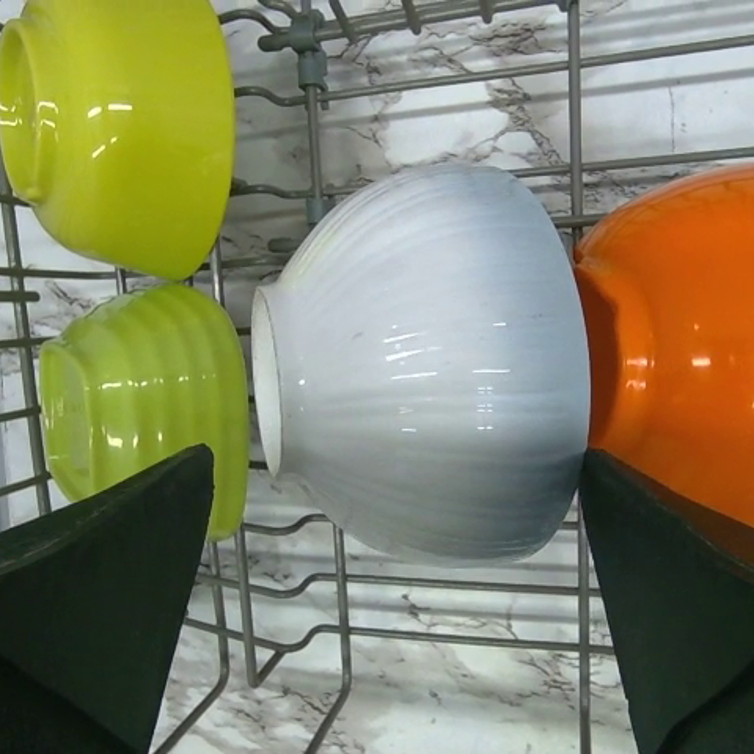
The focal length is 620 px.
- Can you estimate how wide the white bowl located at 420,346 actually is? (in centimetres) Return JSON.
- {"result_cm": 8.6}
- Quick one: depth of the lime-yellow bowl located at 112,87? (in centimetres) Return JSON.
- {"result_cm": 19.1}
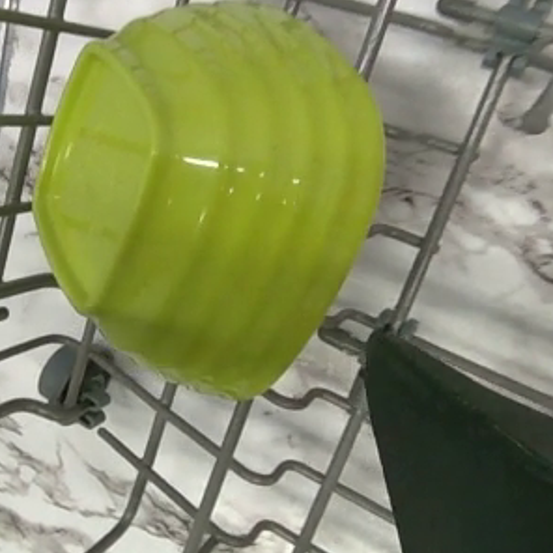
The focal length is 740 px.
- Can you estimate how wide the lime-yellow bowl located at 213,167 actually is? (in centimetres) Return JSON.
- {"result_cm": 8.6}
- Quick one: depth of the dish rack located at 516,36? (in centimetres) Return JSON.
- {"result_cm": 19.3}
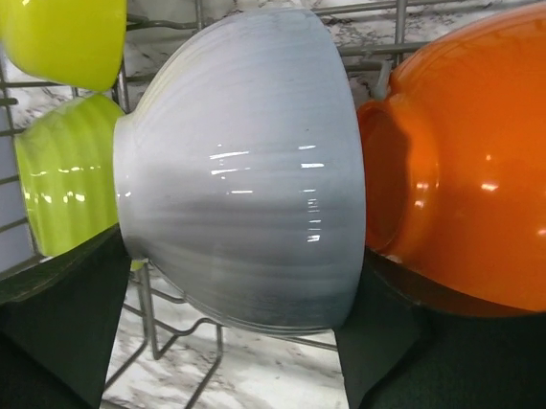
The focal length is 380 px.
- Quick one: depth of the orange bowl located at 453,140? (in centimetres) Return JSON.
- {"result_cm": 10.4}
